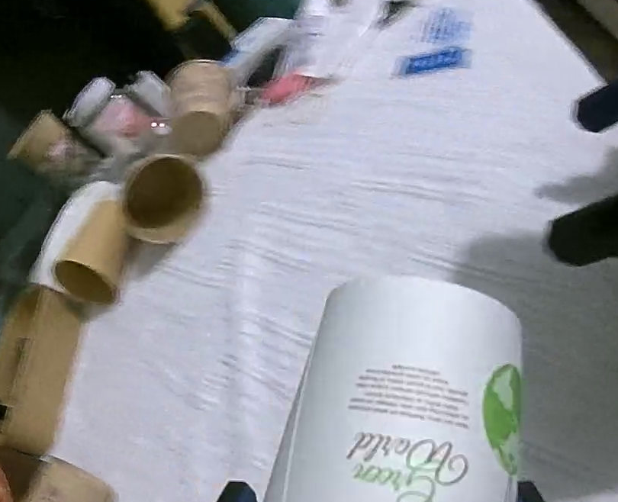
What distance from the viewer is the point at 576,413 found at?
0.16m

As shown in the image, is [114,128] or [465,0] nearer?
[465,0]

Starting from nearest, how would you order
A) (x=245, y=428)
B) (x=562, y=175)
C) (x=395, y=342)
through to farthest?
(x=395, y=342)
(x=562, y=175)
(x=245, y=428)

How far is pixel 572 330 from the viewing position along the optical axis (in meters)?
0.18

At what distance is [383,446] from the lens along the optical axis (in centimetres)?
8.4

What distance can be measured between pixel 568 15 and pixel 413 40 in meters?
1.56

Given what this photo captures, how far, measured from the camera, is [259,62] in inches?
19.34

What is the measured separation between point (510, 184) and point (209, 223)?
23.8cm

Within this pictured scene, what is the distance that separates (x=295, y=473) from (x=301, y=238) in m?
0.22

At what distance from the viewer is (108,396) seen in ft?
1.14

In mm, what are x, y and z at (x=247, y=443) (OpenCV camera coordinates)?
(-36, 104, 241)

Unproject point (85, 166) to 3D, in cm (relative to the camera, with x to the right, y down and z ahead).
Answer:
(-28.2, -12.0, 54.3)

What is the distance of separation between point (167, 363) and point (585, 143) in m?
0.31

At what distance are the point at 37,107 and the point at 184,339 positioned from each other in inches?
39.22

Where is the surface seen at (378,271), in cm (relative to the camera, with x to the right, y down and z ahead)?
(3.8, 1.1, 25.5)

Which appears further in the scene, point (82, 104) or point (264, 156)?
point (82, 104)

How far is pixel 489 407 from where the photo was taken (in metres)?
0.09

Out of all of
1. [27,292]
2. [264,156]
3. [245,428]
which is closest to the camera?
[245,428]

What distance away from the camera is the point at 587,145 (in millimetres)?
227

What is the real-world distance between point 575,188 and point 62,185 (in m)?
0.56

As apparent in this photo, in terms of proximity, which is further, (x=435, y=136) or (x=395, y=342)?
(x=435, y=136)

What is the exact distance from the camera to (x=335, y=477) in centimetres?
8.3

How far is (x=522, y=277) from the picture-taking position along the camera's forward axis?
20.6 cm
